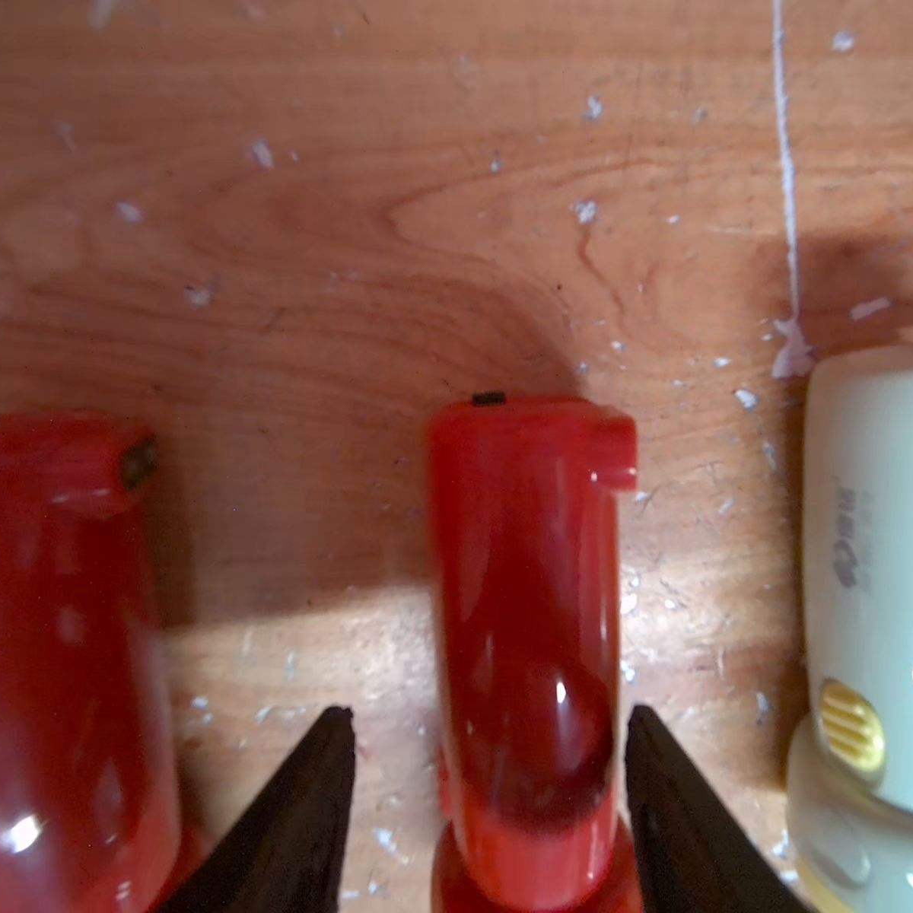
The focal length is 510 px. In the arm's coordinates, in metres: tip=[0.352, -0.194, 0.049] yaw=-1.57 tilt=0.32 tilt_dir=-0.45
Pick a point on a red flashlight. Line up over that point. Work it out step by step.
Red flashlight: at (523, 602)
Where the gripper would land: (485, 730)
Offset right in the picture ≈ 0.005 m
Offset up in the picture ≈ 0.027 m
Picture right, in the arm's axes = (cos(yaw), sin(yaw)) = (cos(-1.57), sin(-1.57)) = (0.001, -1.000)
Picture up, in the arm's axes = (-sin(yaw), cos(yaw)) = (1.000, 0.001)
Move = offset right × picture right + offset up × picture up = 0.005 × (0.001, -1.000) + 0.027 × (1.000, 0.001) = (0.027, -0.005) m
New position = tip + move = (0.352, -0.194) + (0.027, -0.005) = (0.379, -0.199) m
Distance to move = √(0.027² + (-0.005)²) = 0.027 m
Lined up already (within 0.02 m)? 0.027 ≥ 0.02, so no
